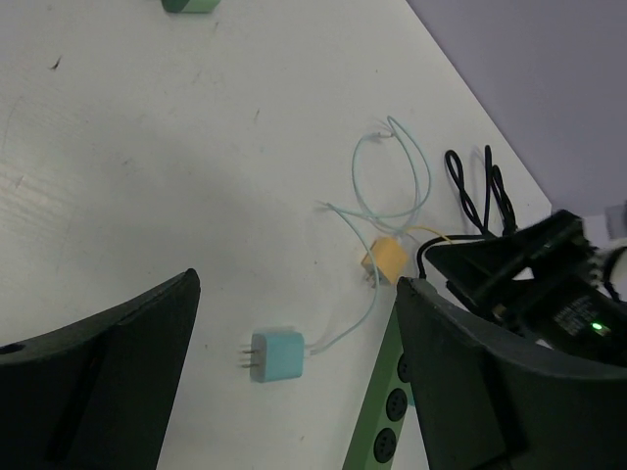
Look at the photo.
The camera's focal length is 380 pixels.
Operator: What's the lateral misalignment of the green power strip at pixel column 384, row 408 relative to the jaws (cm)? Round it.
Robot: right: 9 cm
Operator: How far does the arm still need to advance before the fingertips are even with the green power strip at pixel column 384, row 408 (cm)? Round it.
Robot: around 4 cm
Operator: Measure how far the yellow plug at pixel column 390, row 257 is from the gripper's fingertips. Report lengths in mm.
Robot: around 316 mm
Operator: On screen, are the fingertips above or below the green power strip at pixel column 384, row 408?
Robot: above
